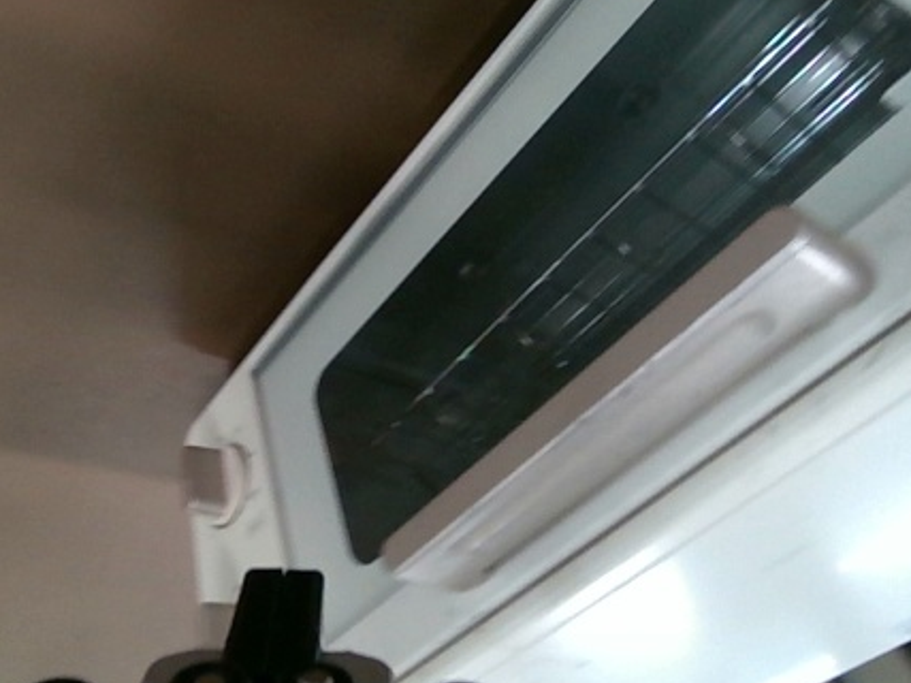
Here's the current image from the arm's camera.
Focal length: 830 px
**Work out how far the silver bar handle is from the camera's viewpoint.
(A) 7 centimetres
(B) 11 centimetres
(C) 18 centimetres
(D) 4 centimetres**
C

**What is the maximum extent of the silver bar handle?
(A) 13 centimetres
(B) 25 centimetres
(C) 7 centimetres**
A

